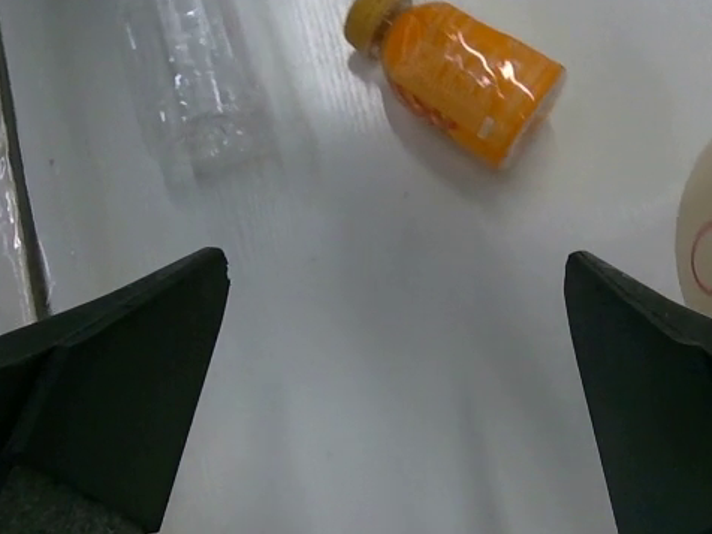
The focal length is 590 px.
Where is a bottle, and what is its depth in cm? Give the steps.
Location: (483, 87)
Endpoints: (354, 1), (536, 122)
Size in pixels = sqrt((536 - 354)**2 + (122 - 1)**2) = 219 px
Physical size ~ 11.7 cm
Depth = focal length * physical size / size in pixels = 590 * 11.7 / 219 = 31.5 cm
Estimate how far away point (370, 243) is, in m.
0.323
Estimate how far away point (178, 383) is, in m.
0.120
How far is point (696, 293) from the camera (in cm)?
31.9
